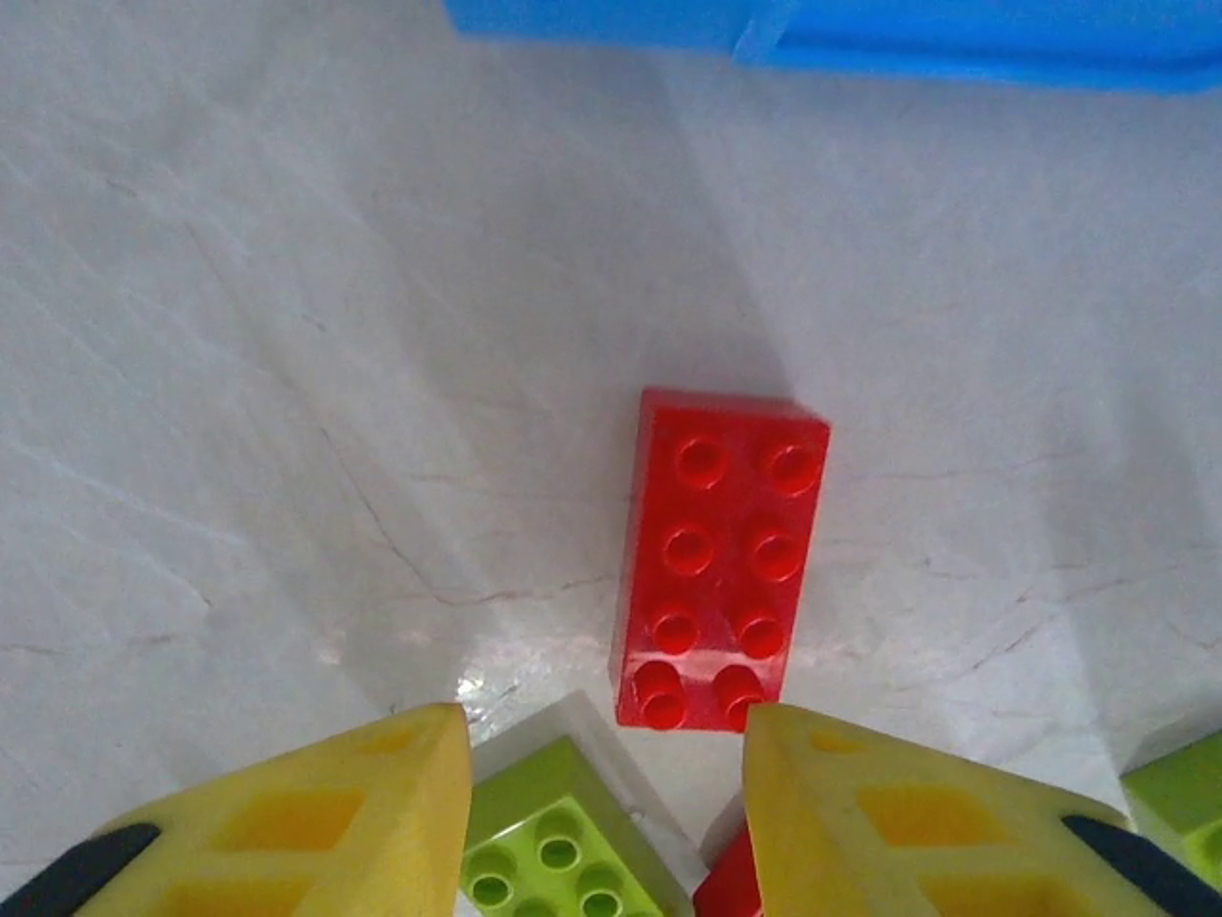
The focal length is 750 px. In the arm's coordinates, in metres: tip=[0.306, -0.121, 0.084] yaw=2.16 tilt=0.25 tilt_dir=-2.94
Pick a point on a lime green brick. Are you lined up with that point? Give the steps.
Lime green brick: at (554, 845)
Going straight down, the gripper lands at: (574, 562)
Gap right in the picture ≈ -0.007 m
Gap up in the picture ≈ -0.055 m
Picture right, in the arm's axes = (cos(yaw), sin(yaw)) = (cos(2.16), sin(2.16)) = (-0.556, 0.831)
Picture up, in the arm's axes = (-sin(yaw), cos(yaw)) = (-0.831, -0.556)
Move = gap right × picture right + gap up × picture up = -0.007 × (-0.556, 0.831) + (-0.055) × (-0.831, -0.556) = (0.050, 0.025) m
New position = tip + move = (0.306, -0.121) + (0.050, 0.025) = (0.356, -0.096) m
Distance to move = √(0.050² + 0.025²) = 0.056 m
Lined up (within 0.02 m)? 0.056 ≥ 0.02, so no
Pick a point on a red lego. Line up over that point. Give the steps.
Red lego: at (728, 463)
Going straight down, the gripper lands at: (574, 562)
Gap right in the picture ≈ 0.025 m
Gap up in the picture ≈ 0.025 m
Picture right, in the arm's axes = (cos(yaw), sin(yaw)) = (cos(2.16), sin(2.16)) = (-0.556, 0.831)
Picture up, in the arm's axes = (-sin(yaw), cos(yaw)) = (-0.831, -0.556)
Move = gap right × picture right + gap up × picture up = 0.025 × (-0.556, 0.831) + 0.025 × (-0.831, -0.556) = (-0.035, 0.007) m
New position = tip + move = (0.306, -0.121) + (-0.035, 0.007) = (0.271, -0.114) m
Distance to move = √((-0.035)² + 0.007²) = 0.036 m
Lined up before the move (within 0.02 m)? 0.036 ≥ 0.02, so no
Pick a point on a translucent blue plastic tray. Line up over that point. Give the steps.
Translucent blue plastic tray: at (1089, 42)
Going straight down, the gripper lands at: (574, 562)
Gap right in the picture ≈ 0.069 m
Gap up in the picture ≈ 0.087 m
Picture right, in the arm's axes = (cos(yaw), sin(yaw)) = (cos(2.16), sin(2.16)) = (-0.556, 0.831)
Picture up, in the arm's axes = (-sin(yaw), cos(yaw)) = (-0.831, -0.556)
Move = gap right × picture right + gap up × picture up = 0.069 × (-0.556, 0.831) + 0.087 × (-0.831, -0.556) = (-0.111, 0.009) m
New position = tip + move = (0.306, -0.121) + (-0.111, 0.009) = (0.195, -0.112) m
Distance to move = √((-0.111)² + 0.009²) = 0.111 m
Lined up before the move (within 0.02 m)? 0.111 ≥ 0.02, so no
